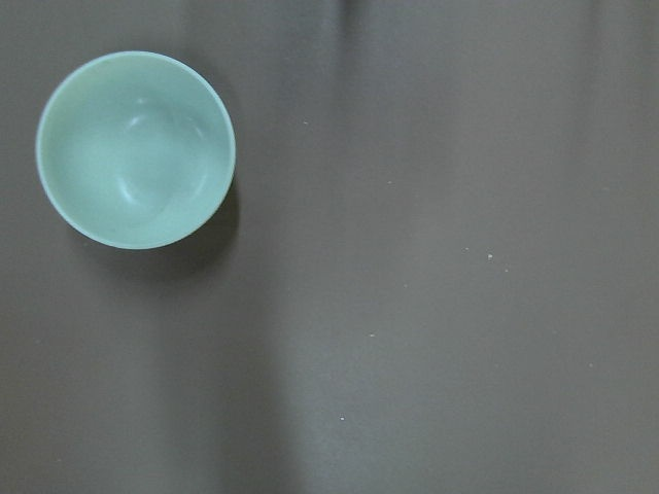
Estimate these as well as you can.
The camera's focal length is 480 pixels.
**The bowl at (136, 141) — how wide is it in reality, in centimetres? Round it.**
13 centimetres wide.

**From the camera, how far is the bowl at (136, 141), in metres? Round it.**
Looks like 0.37 metres.

